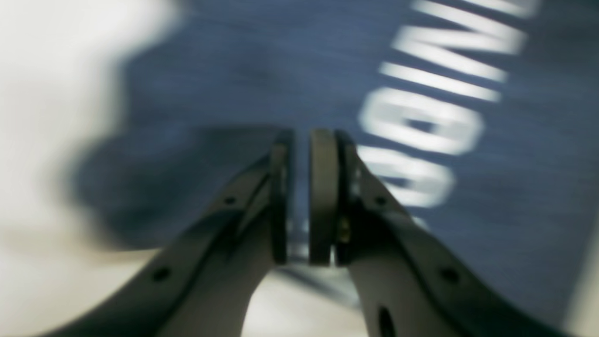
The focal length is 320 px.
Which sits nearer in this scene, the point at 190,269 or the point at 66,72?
the point at 190,269

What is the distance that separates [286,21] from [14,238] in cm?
19.9

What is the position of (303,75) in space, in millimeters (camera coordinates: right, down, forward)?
(2, -45, 155)

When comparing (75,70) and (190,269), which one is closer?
(190,269)

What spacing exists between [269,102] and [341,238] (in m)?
0.08

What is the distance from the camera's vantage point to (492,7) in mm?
162

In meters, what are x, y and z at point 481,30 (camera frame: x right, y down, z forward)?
(0.095, -0.072, 0.163)

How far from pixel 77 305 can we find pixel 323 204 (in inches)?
7.09

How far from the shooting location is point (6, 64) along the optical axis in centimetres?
18.4

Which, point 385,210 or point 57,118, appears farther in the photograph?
point 57,118

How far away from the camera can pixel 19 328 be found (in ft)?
0.64

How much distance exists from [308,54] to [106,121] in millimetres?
115

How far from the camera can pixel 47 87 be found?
0.590 ft

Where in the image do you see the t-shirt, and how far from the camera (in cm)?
[280,61], 15.6 cm

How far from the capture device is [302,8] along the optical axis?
156 millimetres

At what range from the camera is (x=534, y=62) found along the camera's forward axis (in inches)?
6.44

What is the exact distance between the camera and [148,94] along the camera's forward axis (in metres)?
0.17

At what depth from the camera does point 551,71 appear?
164mm
